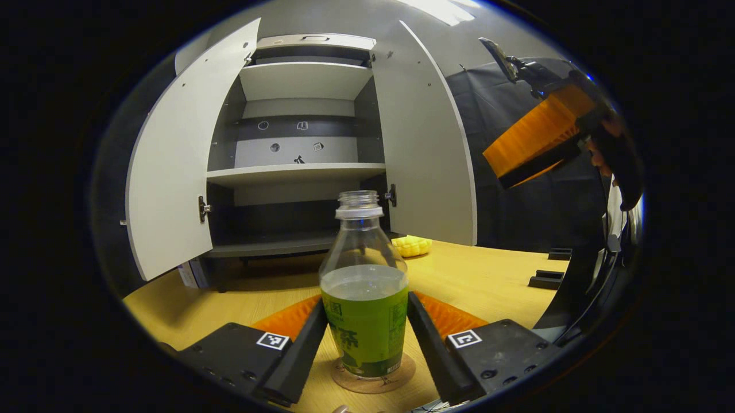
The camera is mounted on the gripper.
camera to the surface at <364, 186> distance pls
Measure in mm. 658 mm
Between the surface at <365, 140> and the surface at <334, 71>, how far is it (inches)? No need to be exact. 14 in
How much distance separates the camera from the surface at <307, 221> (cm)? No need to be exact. 66 cm
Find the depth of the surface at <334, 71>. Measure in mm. 489 mm
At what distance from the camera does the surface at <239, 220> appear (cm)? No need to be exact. 57 cm
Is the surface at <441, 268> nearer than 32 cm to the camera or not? no
